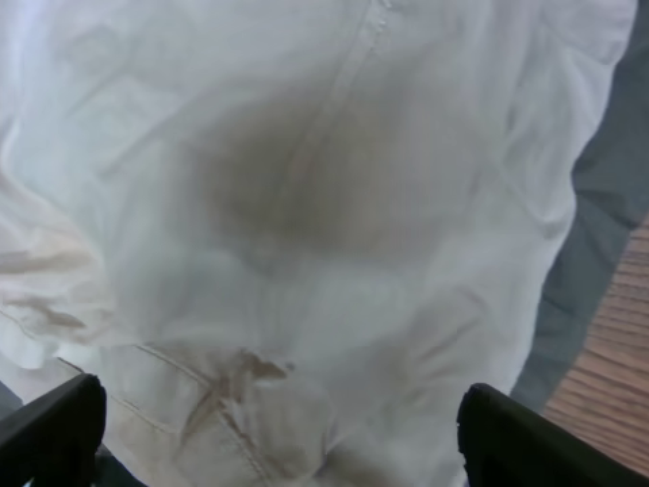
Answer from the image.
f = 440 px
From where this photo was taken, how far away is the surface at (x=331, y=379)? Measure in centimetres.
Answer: 17.5 centimetres or so.
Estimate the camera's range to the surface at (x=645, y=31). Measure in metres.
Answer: It's about 0.179 metres away.
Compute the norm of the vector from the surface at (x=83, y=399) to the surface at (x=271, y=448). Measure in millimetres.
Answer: My estimate is 117 millimetres.
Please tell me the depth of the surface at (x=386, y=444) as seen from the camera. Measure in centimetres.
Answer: Roughly 17.9 centimetres from the viewpoint.
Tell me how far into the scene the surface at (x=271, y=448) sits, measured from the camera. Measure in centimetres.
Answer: 18.2 centimetres or so.
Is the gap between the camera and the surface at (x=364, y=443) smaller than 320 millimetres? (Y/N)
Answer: Y
